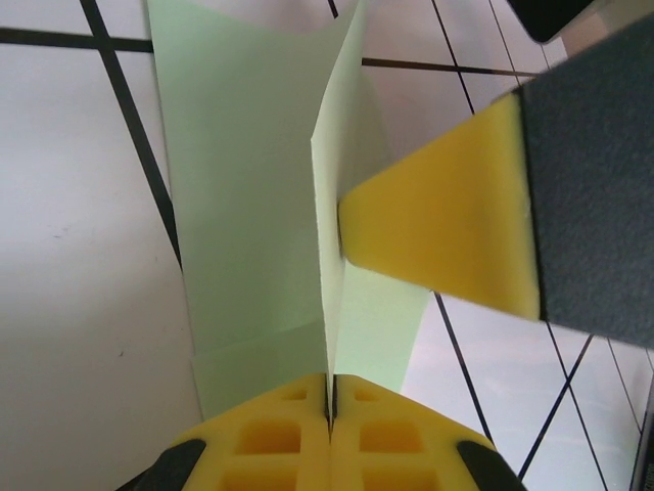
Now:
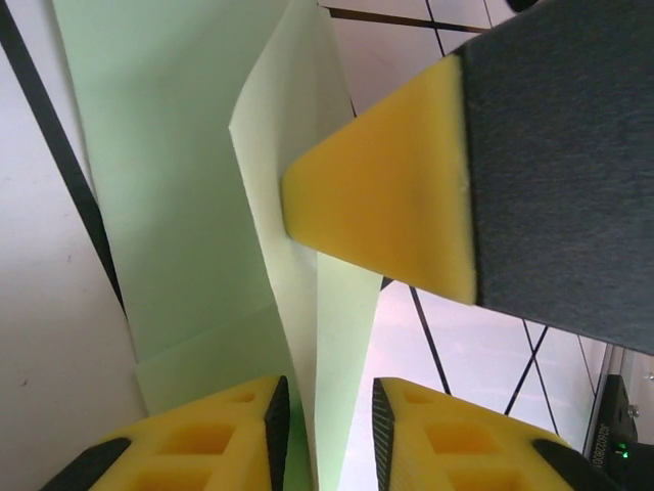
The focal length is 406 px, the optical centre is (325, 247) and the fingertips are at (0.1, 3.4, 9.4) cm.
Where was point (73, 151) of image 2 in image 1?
[152, 153]
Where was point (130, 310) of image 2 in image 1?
[191, 300]
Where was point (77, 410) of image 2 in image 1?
[152, 383]
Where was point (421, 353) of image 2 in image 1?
[458, 387]
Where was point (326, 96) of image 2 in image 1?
[359, 131]
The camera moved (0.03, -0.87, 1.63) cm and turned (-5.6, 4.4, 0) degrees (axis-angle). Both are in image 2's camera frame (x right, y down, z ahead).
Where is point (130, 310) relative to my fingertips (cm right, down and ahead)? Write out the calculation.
Same point in image 1: (191, 300)
Lens distortion: small
With the camera's turn undone = (191, 300) rotated by (5.6, -4.4, 0) degrees = (157, 261)
Disparity in y = 261 − 310 = -49 px
Pixels from centre = 261 − 247 = 14 px
Depth = (focal length × move down − pixels from centre × move ahead) ÷ disparity = (406 × (-0.87) − 14 × 1.63) ÷ (-49) = (-353.22 − 22.82) ÷ (-49) = -376.04 ÷ (-49) = 7.7 cm
Right of the camera = (x − centre x) × depth ÷ focal length = (130 − 325) × 7.7 ÷ 406 = -3.7 cm
Down from the camera = (y − centre y) × depth ÷ focal length = (310 − 247) × 7.7 ÷ 406 = 1.2 cm
Offset = (right, down, depth) − fingertips = (-3.7, 1.2, 7.7) − (0.1, 3.4, 9.4) = (-3.8, -2.2, -1.7) cm
Between the fingers? no
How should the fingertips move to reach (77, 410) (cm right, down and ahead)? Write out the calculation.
Same point in image 1: (152, 383)
Lens distortion: small
With the camera's turn undone = (152, 383) rotated by (5.6, -4.4, 0) degrees = (119, 344)
Disparity in y = 344 − 410 = -66 px
Pixels from centre = 344 − 247 = 97 px
Depth = (focal length × move down − pixels from centre × move ahead) ÷ disparity = (406 × (-0.87) − 97 × 1.63) ÷ (-66) = (-353.22 − 158.11) ÷ (-66) = -511.33 ÷ (-66) = 7.7 cm
Right of the camera = (x − centre x) × depth ÷ focal length = (77 − 325) × 7.7 ÷ 406 = -4.7 cm
Down from the camera = (y − centre y) × depth ÷ focal length = (410 − 247) × 7.7 ÷ 406 = 3.1 cm
Offset = (right, down, depth) − fingertips = (-4.7, 3.1, 7.7) − (0.1, 3.4, 9.4) = (-4.8, -0.3, -1.7) cm
Between the fingers? maybe
